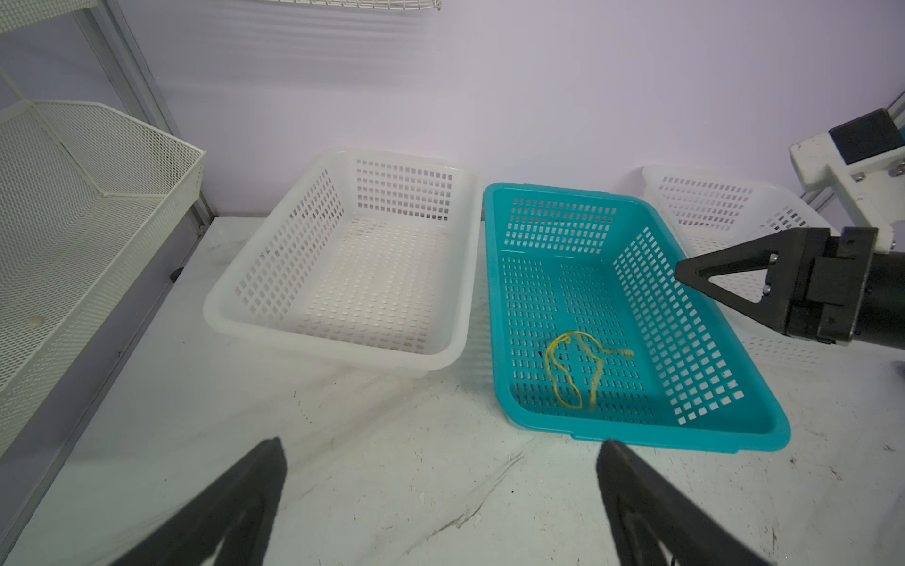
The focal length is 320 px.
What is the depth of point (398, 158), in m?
0.523
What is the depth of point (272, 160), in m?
0.535
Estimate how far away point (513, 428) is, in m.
0.360
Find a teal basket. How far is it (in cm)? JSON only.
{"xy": [582, 252], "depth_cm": 54.3}
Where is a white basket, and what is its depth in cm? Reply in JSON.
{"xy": [347, 284], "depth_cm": 46.9}
